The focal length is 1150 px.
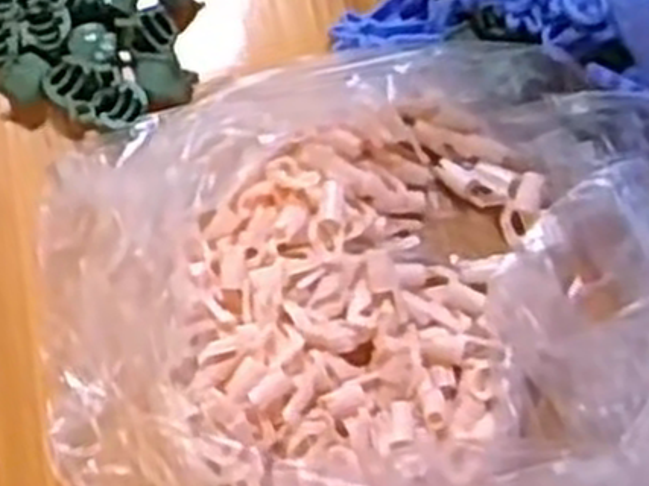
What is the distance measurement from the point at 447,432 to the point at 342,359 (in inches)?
1.50

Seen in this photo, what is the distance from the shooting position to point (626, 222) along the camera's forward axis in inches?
14.58

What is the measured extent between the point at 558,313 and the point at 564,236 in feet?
0.09

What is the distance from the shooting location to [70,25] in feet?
1.25

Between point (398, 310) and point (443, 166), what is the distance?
53 mm

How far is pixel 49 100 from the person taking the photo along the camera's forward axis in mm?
373

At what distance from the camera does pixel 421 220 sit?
0.38 meters

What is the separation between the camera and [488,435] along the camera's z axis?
0.35 meters

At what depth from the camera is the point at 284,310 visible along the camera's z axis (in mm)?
354

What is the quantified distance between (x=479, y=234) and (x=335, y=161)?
0.06m

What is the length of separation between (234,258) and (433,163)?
0.252 ft

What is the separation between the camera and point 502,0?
384 mm

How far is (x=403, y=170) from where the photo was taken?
0.38 metres

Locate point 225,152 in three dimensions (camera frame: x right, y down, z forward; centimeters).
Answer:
(-3.1, -2.8, 35.9)

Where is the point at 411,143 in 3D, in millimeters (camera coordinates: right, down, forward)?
(28, -33, 383)

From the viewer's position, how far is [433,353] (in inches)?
14.37

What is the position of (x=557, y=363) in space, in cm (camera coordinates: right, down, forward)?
(7.1, 3.7, 36.4)

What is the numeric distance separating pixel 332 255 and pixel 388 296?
22mm
